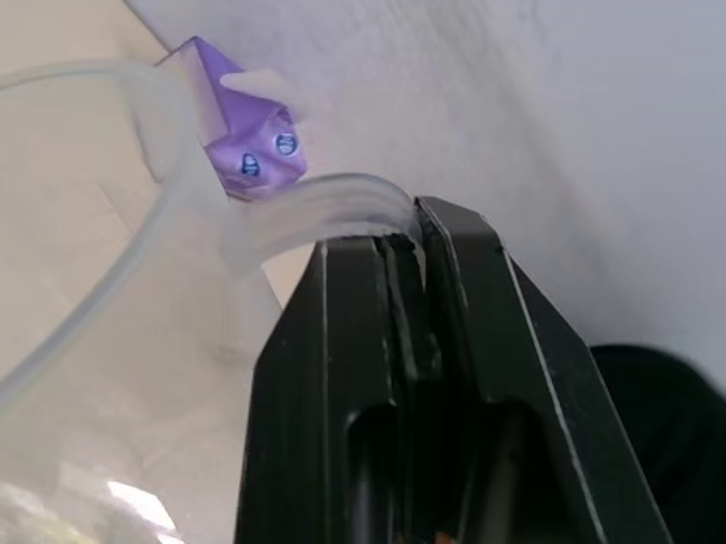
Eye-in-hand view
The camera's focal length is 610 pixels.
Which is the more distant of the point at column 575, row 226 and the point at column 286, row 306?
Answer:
point at column 575, row 226
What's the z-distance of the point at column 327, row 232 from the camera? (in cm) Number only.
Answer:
8.4
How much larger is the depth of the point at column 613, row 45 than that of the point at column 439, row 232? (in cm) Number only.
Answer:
50.5
